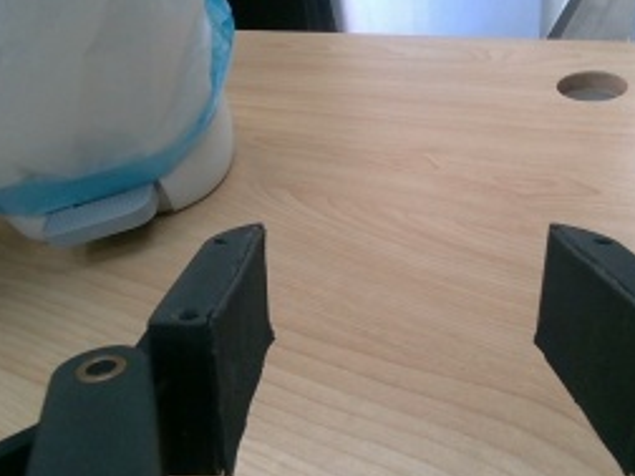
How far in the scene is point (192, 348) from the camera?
0.240 ft

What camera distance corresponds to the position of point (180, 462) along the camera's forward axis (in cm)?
7.8

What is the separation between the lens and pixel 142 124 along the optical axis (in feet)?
1.053

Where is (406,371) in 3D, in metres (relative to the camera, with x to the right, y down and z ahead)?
(0.040, 0.059, 0.242)

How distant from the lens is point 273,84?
51.3 centimetres

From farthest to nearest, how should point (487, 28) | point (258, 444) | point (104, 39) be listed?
point (487, 28), point (104, 39), point (258, 444)

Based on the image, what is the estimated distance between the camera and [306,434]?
9.01 inches

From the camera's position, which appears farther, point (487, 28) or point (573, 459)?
point (487, 28)

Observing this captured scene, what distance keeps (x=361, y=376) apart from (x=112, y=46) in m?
0.204

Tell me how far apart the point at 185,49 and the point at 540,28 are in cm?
162.4

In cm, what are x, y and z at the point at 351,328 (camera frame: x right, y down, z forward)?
(1.7, 4.4, 26.7)

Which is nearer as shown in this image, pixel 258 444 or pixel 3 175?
pixel 258 444

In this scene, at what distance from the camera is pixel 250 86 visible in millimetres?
520

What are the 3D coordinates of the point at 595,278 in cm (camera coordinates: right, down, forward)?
(4.4, 0.6, 8.2)

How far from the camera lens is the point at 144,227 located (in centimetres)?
37.1

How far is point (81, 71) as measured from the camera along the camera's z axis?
0.931ft

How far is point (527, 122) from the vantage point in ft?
1.236

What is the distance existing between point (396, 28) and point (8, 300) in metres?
1.779

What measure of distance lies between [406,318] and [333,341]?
0.121 ft

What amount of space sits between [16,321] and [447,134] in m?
0.297

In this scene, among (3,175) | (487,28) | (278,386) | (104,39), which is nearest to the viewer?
(278,386)

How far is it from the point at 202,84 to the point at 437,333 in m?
0.205

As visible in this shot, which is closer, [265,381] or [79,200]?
[265,381]
